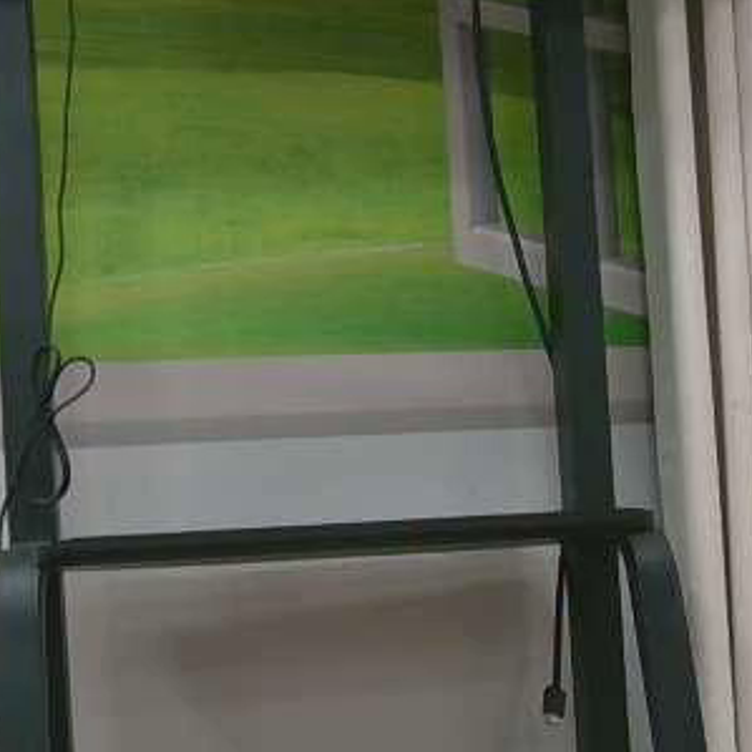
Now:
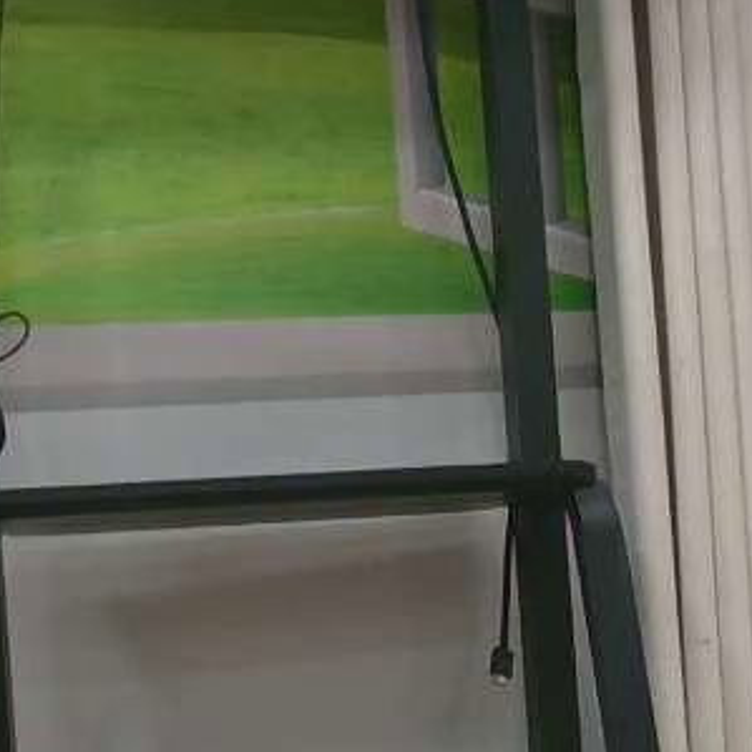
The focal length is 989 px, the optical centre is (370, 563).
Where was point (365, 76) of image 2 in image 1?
[421, 115]
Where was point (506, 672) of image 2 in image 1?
[559, 712]
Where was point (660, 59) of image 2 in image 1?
[717, 99]
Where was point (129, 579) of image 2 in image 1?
[185, 612]
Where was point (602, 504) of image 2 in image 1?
[659, 548]
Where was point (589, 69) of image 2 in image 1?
[645, 108]
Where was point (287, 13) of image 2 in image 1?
[345, 54]
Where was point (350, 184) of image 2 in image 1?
[406, 222]
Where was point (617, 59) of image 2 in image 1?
[674, 99]
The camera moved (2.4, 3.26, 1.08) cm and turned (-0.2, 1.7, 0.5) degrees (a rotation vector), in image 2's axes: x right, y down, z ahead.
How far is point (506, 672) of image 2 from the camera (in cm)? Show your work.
In image 1: (559, 712)
Lens distortion: small
Corrected for the turn = (559, 712) rotated by (0.2, -1.7, -0.5) degrees = (530, 706)
Parallax in y = 706 − 672 = 34 px
Pixels from centre = 706 − 563 = 143 px
Depth = (focal length × move down − pixels from centre × move ahead) / parallax = (989 × 3.26 − 143 × 1.08) / 34 = (3224.14 − 154.44) / 34 = 3069.7 / 34 = 90.3 cm
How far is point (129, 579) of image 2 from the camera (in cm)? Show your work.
In image 1: (185, 612)
Lens distortion: small
Corrected for the turn = (185, 612) rotated by (0.2, -1.7, -0.5) degrees = (155, 611)
Parallax in y = 611 − 579 = 32 px
Pixels from centre = 611 − 563 = 48 px
Depth = (focal length × move down − pixels from centre × move ahead) / parallax = (989 × 3.26 − 48 × 1.08) / 32 = (3224.14 − 51.84) / 32 = 3172.3 / 32 = 99.1 cm
